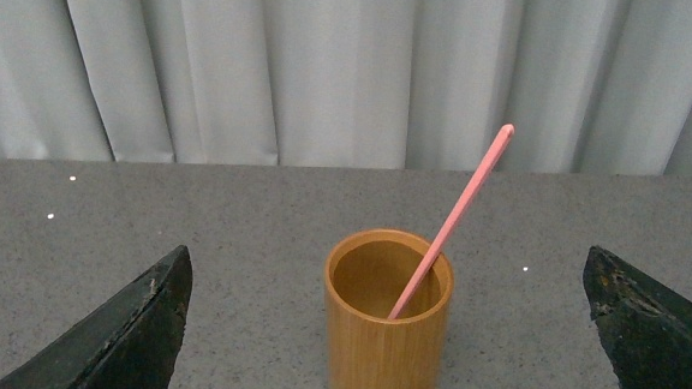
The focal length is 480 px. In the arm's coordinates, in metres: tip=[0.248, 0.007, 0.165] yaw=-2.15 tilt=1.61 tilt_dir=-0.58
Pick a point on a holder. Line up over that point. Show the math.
Holder: at (386, 336)
Going straight down, the gripper lands: below the image
Gap right in the image ≈ 0.015 m
Gap up in the image ≈ 0.119 m
Image right, in the arm's axes = (cos(yaw), sin(yaw)) = (cos(-2.15), sin(-2.15)) = (-0.547, -0.837)
Image up, in the arm's axes = (-sin(yaw), cos(yaw)) = (0.837, -0.547)
Move = gap right * image right + gap up * image up = 0.015 * (-0.547, -0.837) + 0.119 * (0.837, -0.547) = (0.091, -0.078) m
Target = tip + move = (0.248, 0.007) + (0.091, -0.078) = (0.339, -0.071) m
Distance to move = sqrt(0.091^2 + (-0.078)^2) = 0.120 m
Lined up before moving (within 0.02 m)? 0.120 >= 0.02, so no
